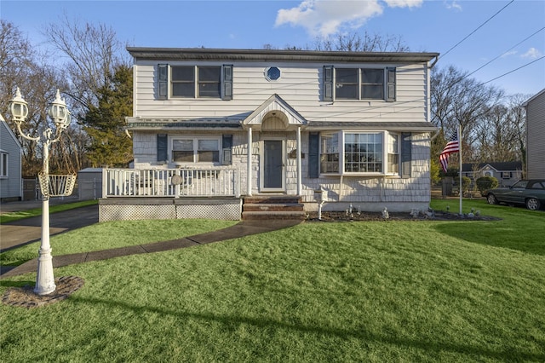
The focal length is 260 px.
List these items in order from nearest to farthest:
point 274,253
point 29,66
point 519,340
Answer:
point 519,340, point 274,253, point 29,66

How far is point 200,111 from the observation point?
31.0 ft

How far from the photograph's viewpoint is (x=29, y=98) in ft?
74.5

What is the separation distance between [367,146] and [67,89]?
91.3 feet

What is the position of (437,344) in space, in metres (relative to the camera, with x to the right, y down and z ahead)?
(1.47, 1.45, 2.31)

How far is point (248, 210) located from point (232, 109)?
3.82 metres

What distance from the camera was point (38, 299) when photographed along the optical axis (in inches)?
123

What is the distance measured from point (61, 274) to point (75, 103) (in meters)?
28.3

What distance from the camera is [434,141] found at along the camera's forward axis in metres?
27.0

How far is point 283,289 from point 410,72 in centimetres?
980

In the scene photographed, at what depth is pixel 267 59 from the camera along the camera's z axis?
948 cm

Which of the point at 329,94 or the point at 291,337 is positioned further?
the point at 329,94

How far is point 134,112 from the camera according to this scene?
30.3 ft

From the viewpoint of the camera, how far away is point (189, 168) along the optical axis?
27.2 ft

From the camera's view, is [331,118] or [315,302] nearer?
[315,302]

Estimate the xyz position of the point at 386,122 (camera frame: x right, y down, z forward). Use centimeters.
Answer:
(416, -217, 953)

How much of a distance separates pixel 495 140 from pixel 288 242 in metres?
42.9

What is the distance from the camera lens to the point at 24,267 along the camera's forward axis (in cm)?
419

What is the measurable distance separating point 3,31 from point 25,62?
88.9 inches

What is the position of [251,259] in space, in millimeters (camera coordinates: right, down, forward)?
(-352, 1314, 4387)

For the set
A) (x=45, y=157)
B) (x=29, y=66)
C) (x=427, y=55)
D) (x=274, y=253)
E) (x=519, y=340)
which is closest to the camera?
(x=519, y=340)

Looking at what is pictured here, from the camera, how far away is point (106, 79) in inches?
931

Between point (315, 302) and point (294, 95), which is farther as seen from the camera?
point (294, 95)
